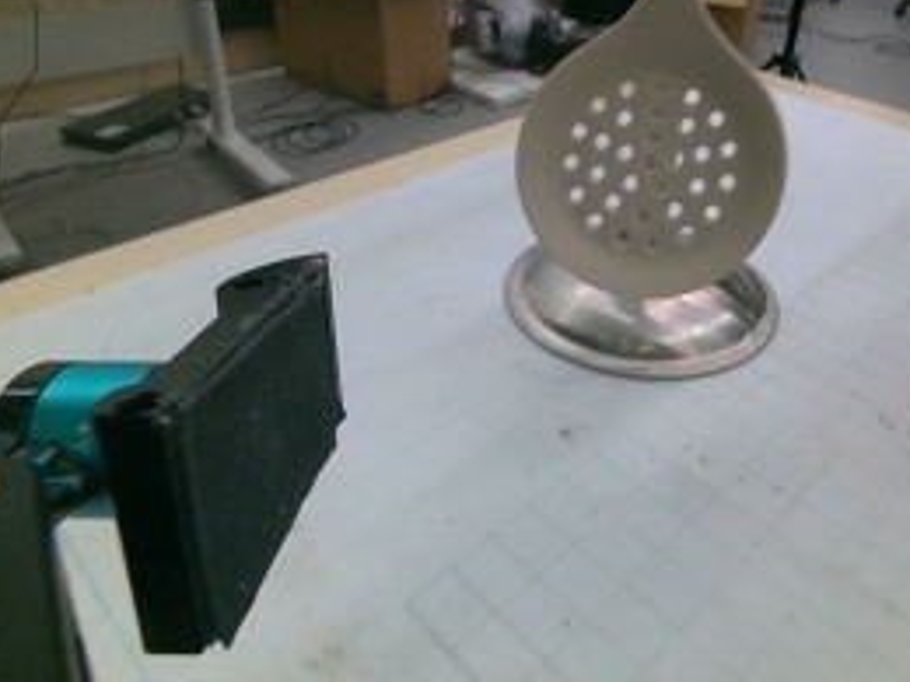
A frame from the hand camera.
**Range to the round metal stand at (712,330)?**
around 392mm

